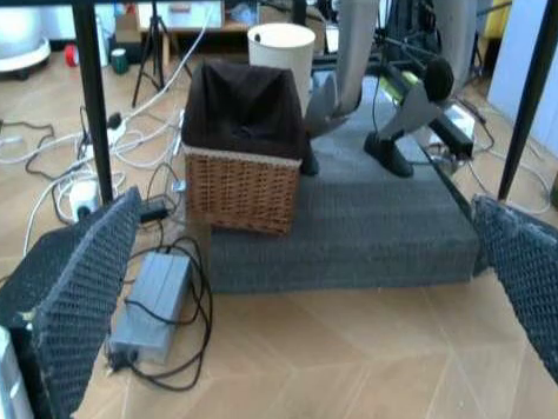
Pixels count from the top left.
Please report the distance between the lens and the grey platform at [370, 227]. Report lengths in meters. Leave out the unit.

1.119

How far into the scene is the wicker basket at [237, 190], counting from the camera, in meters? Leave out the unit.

1.023

